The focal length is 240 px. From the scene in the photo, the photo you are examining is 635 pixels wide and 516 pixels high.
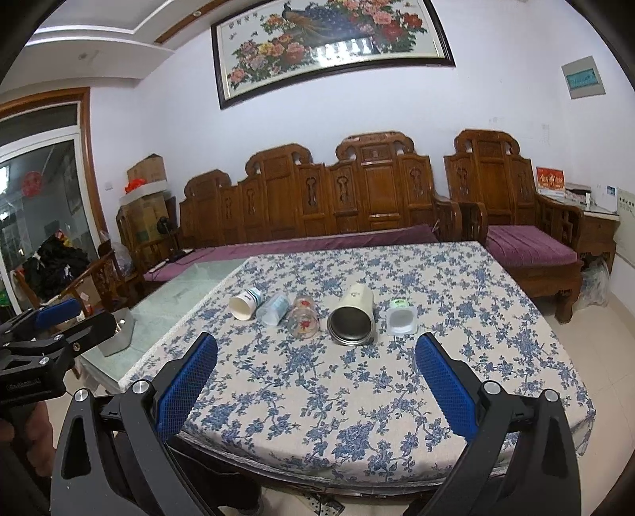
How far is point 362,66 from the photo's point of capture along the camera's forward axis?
122.3 centimetres

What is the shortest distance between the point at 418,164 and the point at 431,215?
1.115ft

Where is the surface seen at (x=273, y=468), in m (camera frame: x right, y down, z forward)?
(-0.073, 0.344, 0.308)

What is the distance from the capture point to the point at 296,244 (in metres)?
1.547

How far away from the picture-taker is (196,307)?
0.721m

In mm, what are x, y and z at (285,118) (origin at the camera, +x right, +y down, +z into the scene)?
(-224, -1078, 1517)

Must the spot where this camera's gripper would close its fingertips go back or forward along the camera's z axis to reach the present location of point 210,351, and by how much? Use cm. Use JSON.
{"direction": "back", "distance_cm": 2.7}

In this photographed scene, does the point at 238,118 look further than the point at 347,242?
Yes

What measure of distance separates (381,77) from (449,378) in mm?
1790

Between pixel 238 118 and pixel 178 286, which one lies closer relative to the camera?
pixel 178 286

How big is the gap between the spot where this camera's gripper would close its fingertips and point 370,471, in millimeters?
269

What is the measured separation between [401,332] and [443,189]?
4.375 feet

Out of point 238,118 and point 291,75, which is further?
point 238,118

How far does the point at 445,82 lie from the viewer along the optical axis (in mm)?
1110

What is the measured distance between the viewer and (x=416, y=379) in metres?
0.351

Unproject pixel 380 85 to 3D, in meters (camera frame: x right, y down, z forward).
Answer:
(0.428, -1.218, 1.257)

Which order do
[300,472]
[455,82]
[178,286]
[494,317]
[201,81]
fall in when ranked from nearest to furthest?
[300,472], [494,317], [178,286], [455,82], [201,81]

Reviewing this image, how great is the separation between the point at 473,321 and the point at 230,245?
173.9cm

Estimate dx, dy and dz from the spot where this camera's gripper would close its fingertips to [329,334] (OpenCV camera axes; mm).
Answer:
(27, 107, 385)

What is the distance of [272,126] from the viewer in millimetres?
1565

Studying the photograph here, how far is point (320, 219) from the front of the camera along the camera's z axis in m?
1.640

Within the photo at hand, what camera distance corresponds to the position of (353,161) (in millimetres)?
1493

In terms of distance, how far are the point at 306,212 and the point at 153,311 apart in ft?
3.897

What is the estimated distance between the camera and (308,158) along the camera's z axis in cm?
158.1

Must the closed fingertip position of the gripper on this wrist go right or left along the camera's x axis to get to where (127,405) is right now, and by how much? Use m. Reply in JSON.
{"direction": "left", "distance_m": 0.065}

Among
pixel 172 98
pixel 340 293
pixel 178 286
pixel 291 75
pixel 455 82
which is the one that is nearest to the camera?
pixel 340 293

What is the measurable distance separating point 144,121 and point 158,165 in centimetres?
67.3
